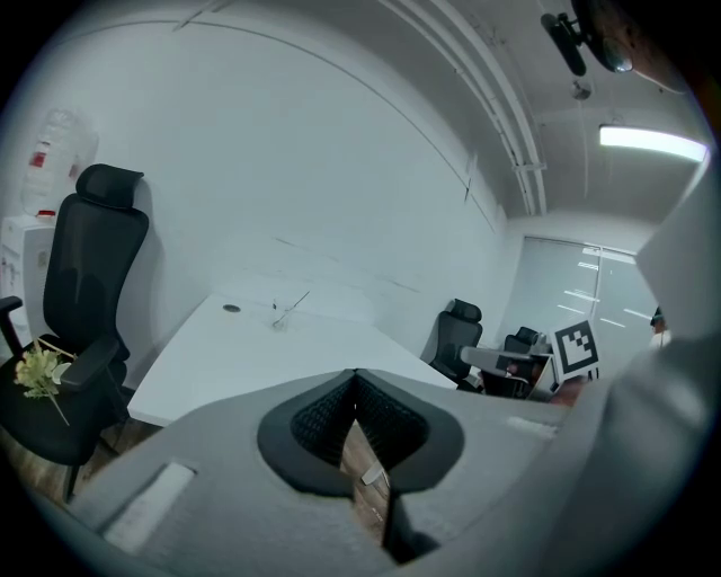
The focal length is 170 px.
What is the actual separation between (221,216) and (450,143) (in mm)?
1768

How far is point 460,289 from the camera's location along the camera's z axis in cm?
158.2

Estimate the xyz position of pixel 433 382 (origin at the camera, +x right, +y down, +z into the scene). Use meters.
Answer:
(0.277, 0.366, 0.566)

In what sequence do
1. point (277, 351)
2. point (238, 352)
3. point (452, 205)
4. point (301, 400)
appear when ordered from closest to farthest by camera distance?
point (301, 400), point (238, 352), point (277, 351), point (452, 205)

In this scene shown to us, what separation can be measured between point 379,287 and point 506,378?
887mm

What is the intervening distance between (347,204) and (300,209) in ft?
0.806

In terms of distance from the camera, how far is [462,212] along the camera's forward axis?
136.2cm

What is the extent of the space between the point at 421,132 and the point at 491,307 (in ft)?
7.862

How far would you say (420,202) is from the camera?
1.076 meters

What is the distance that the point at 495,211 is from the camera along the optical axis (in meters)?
1.774

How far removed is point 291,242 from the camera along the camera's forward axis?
2.417 ft

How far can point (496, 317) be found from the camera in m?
2.005

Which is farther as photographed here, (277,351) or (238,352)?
(277,351)

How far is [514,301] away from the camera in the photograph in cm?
185.9

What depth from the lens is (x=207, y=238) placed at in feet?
1.809

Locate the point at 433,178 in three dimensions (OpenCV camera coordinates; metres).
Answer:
(0.548, -0.810, 1.092)

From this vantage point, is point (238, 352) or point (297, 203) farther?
point (297, 203)

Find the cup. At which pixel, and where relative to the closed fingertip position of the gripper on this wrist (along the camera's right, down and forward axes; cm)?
(278, 321), offset (-29.6, 7.2, 45.3)
